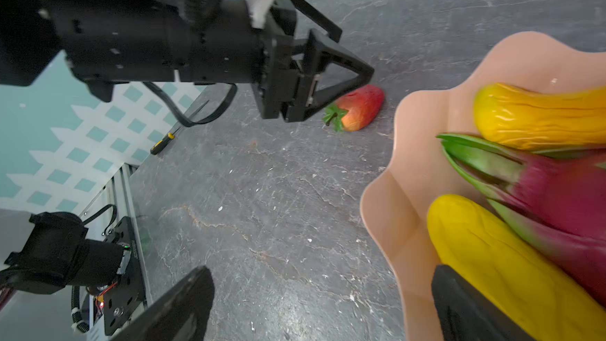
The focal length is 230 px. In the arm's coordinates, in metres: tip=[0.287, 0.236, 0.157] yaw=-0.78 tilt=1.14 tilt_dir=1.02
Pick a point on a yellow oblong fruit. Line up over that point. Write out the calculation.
Yellow oblong fruit: at (518, 279)
Where the gripper would land: (396, 304)
Offset right in the picture ≈ 0.081 m
Offset up in the picture ≈ 0.004 m
Picture right, in the arm's axes = (cos(yaw), sin(yaw)) = (cos(-0.78), sin(-0.78)) = (0.711, -0.703)
Picture up, in the arm's axes = (-sin(yaw), cos(yaw)) = (0.703, 0.711)
Move = offset right * picture right + offset up * picture up = 0.081 * (0.711, -0.703) + 0.004 * (0.703, 0.711) = (0.060, -0.054) m
New position = tip + move = (0.287, 0.236) + (0.060, -0.054) = (0.347, 0.182) m
Length of the move = sqrt(0.060^2 + (-0.054)^2) = 0.081 m
Lined up to begin with (within 0.02 m)? 0.081 >= 0.02, so no
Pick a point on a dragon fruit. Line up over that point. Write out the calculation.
Dragon fruit: at (580, 204)
Where the gripper would land: (396, 304)
Offset right in the picture ≈ 0.118 m
Offset up in the picture ≈ 0.033 m
Picture right, in the arm's axes = (cos(yaw), sin(yaw)) = (cos(-0.78), sin(-0.78)) = (0.711, -0.703)
Picture up, in the arm's axes = (-sin(yaw), cos(yaw)) = (0.703, 0.711)
Move = offset right * picture right + offset up * picture up = 0.118 * (0.711, -0.703) + 0.033 * (0.703, 0.711) = (0.107, -0.059) m
New position = tip + move = (0.287, 0.236) + (0.107, -0.059) = (0.394, 0.177) m
Length of the move = sqrt(0.107^2 + (-0.059)^2) = 0.122 m
Lined up to begin with (within 0.02 m)? 0.122 >= 0.02, so no
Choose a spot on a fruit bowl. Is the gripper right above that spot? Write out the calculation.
Fruit bowl: at (530, 61)
Where the gripper would land: (396, 304)
Offset right in the picture ≈ 0.152 m
Offset up in the picture ≈ 0.152 m
Picture right, in the arm's axes = (cos(yaw), sin(yaw)) = (cos(-0.78), sin(-0.78)) = (0.711, -0.703)
Picture up, in the arm's axes = (-sin(yaw), cos(yaw)) = (0.703, 0.711)
Move = offset right * picture right + offset up * picture up = 0.152 * (0.711, -0.703) + 0.152 * (0.703, 0.711) = (0.215, 0.001) m
New position = tip + move = (0.287, 0.236) + (0.215, 0.001) = (0.502, 0.237) m
Length of the move = sqrt(0.215^2 + 0.001^2) = 0.215 m
Lined up (within 0.02 m)? 0.215 >= 0.02, so no
